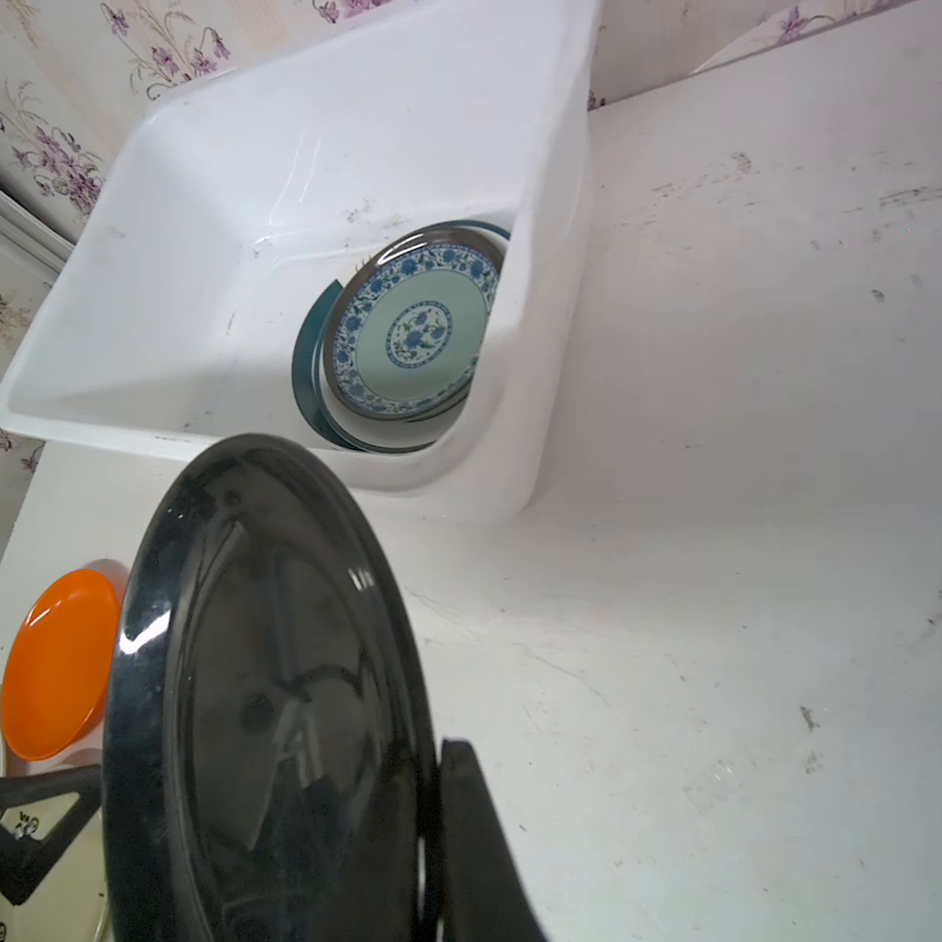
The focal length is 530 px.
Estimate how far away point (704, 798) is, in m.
0.256
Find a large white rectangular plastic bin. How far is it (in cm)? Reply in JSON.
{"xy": [415, 122], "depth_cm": 41.8}
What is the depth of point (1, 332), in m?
0.674
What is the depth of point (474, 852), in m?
0.065
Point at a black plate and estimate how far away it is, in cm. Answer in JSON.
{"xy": [268, 728], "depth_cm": 13.0}
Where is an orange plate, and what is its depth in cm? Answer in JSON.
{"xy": [54, 688], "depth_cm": 47.3}
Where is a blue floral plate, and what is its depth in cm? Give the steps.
Pixel: (410, 312)
Edge pixels: (381, 419), (433, 227)
Span in pixels = √((433 − 381)² + (419 − 227)²) = 199 px
Actual span ≈ 15.2 cm
Distance = focal length × actual span / span in pixels = 530 × 15.2 / 199 = 40.5 cm
